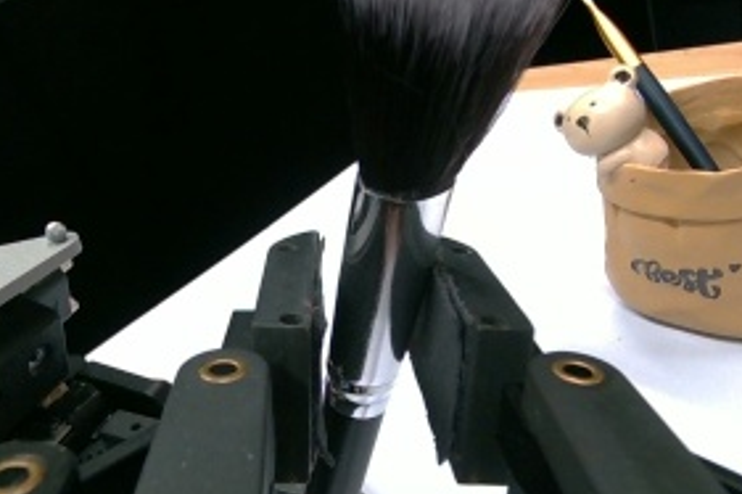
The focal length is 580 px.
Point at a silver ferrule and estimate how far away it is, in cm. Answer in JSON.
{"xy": [394, 228], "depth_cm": 8.4}
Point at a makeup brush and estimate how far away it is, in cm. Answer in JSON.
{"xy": [418, 80], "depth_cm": 7.0}
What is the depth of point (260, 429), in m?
0.061
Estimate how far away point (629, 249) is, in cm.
22.3
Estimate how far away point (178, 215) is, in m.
0.940
